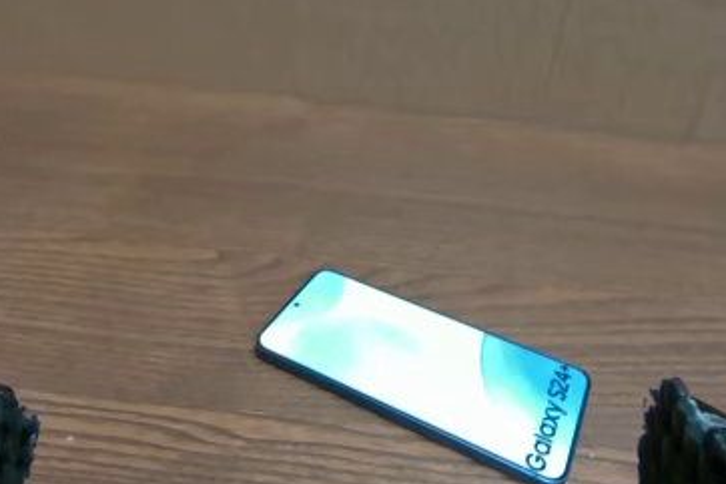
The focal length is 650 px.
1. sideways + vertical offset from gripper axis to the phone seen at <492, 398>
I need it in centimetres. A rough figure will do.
Right: 7 cm, down: 15 cm.
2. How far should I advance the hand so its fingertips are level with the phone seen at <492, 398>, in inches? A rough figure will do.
7 in.
